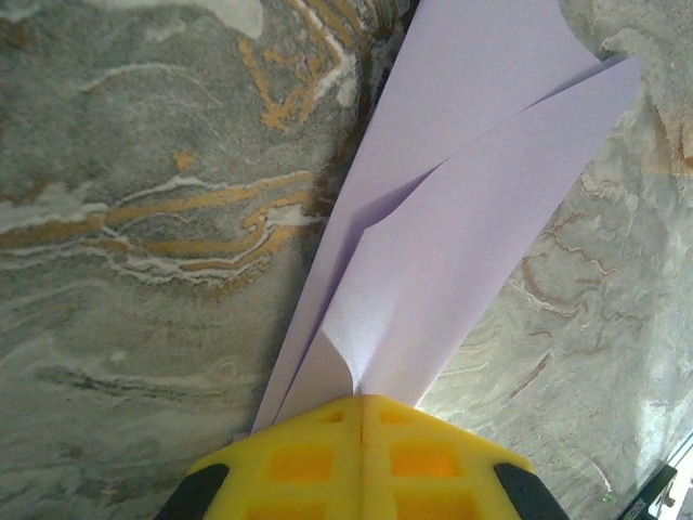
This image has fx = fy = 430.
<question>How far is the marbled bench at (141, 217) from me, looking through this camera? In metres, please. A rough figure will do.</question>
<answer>Close to 0.06 m.</answer>
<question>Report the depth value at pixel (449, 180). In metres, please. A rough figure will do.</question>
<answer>It's roughly 0.09 m from the lens.</answer>
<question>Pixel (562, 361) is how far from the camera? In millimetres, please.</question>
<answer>Looks like 160 mm.</answer>
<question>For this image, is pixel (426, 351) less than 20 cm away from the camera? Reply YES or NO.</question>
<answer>YES</answer>
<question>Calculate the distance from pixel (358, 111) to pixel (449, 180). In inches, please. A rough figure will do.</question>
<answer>1 in or so.</answer>
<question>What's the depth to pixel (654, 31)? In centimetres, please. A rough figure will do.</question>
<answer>Pixel (654, 31) sits about 13 cm away.</answer>
